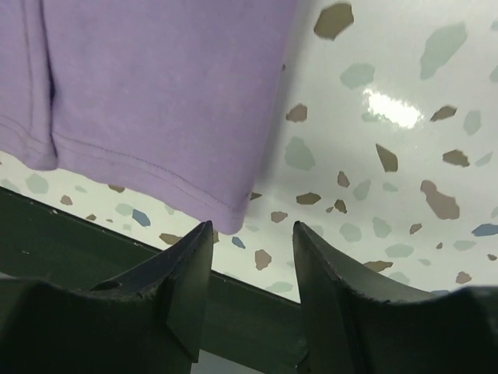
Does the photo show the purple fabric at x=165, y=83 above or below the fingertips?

The purple fabric at x=165, y=83 appears above the fingertips in the photo.

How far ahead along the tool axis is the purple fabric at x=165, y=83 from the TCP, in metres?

Estimated 0.058 m.

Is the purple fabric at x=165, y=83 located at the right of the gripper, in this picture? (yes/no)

no

